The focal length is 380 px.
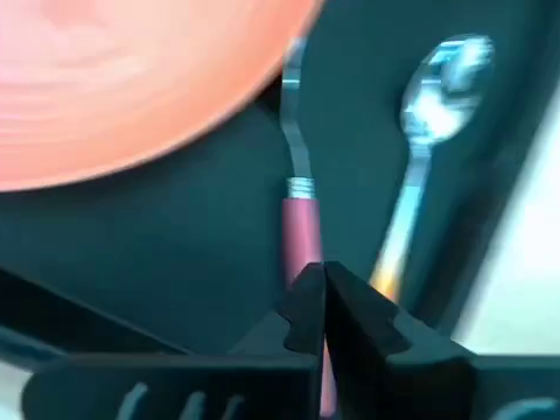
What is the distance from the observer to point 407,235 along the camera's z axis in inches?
8.08

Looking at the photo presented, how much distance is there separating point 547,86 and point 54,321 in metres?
0.301

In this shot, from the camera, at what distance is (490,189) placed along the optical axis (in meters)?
0.223

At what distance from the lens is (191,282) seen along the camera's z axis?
170 millimetres

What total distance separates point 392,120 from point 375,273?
8.2cm

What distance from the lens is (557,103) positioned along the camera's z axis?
23.8 cm

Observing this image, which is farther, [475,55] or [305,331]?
[475,55]

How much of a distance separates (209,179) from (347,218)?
0.237ft

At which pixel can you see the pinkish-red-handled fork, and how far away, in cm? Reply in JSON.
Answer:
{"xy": [300, 238], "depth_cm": 18.1}

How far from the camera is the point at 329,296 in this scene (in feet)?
0.281

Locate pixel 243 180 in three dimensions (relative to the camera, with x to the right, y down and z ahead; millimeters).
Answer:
(-17, -14, 178)

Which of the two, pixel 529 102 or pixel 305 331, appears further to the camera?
pixel 529 102

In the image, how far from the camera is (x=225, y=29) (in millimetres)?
171

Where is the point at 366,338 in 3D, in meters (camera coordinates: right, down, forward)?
(0.015, 0.022, 0.064)

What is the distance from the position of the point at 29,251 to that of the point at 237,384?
0.150 m

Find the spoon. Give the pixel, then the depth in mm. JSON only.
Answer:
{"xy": [421, 152], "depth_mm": 207}

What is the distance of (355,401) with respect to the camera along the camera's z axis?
0.073m

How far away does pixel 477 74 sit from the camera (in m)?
0.217

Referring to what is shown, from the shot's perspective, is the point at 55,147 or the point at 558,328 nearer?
the point at 55,147
